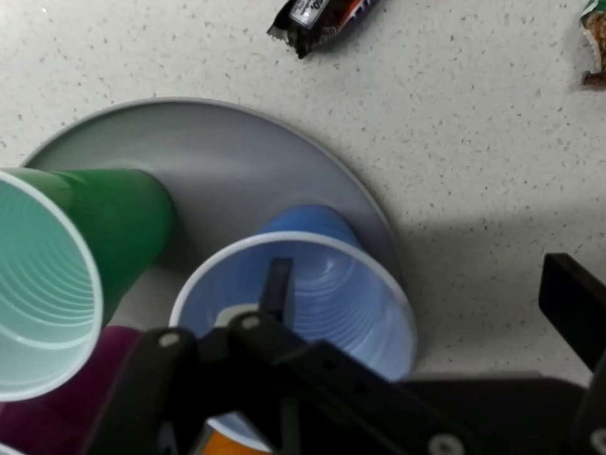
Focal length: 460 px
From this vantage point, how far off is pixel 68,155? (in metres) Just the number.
0.283

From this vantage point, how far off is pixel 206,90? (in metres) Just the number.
0.268

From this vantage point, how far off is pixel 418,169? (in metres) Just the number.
0.269

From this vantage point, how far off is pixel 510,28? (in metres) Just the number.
0.244

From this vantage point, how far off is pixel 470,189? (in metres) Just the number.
0.270

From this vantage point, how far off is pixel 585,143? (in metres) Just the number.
0.257

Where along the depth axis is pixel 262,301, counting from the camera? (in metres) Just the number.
0.129

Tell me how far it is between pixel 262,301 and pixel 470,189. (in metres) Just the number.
0.185

